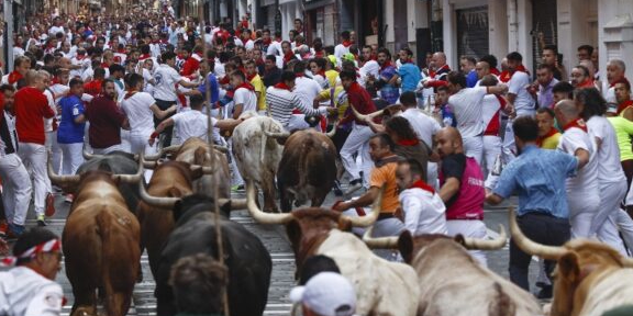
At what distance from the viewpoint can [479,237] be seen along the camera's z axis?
1140 cm

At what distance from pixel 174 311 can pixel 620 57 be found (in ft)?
53.2

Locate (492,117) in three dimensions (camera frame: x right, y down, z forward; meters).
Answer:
(2.30, -0.52, 19.00)

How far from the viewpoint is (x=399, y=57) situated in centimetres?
2855

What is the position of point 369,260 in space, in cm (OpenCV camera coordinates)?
(30, 58, 820)

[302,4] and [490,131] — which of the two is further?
[302,4]

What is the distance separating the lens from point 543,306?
9303 millimetres

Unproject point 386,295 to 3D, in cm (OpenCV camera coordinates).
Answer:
(38, 75, 789)

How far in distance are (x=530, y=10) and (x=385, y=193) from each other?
740 inches

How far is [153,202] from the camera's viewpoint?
1134 cm

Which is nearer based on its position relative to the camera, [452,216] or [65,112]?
[452,216]

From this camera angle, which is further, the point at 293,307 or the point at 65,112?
the point at 65,112

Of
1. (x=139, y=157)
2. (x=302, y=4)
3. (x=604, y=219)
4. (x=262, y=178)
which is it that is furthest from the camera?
(x=302, y=4)

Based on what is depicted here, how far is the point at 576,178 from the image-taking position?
482 inches

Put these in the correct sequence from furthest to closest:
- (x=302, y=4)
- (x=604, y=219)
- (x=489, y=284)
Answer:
1. (x=302, y=4)
2. (x=604, y=219)
3. (x=489, y=284)

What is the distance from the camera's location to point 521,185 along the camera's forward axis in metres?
11.4

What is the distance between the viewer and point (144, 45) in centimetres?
3378

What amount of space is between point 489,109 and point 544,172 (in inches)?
304

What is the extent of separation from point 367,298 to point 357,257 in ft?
1.65

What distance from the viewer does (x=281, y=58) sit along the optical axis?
113 ft

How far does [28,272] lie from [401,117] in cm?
644

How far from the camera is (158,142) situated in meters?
22.1

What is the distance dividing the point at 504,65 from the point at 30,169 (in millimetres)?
7428
